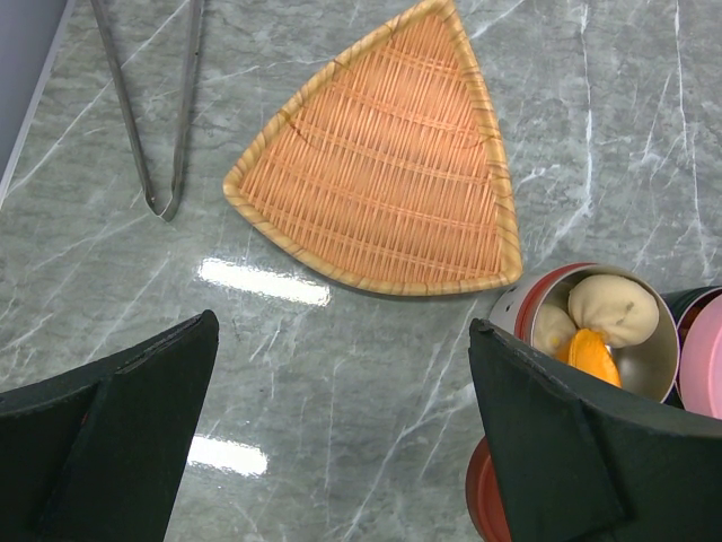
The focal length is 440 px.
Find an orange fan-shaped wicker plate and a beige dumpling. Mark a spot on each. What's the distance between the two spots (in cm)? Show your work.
Orange fan-shaped wicker plate: at (375, 177), depth ≈ 36.4 cm
Beige dumpling: at (610, 305), depth ≈ 29.7 cm
Offset in the image plane ≈ 18.7 cm
Depth offset = 36.4 − 29.7 = 6.7 cm
Straight-line distance = √(offset in the image plane² + depth offset²) = √(18.7² + 6.7²) = 19.9 cm
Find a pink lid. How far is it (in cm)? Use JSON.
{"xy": [701, 364], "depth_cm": 28.9}
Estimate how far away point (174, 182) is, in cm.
35.1
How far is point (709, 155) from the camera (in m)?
0.419
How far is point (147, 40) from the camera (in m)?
0.368
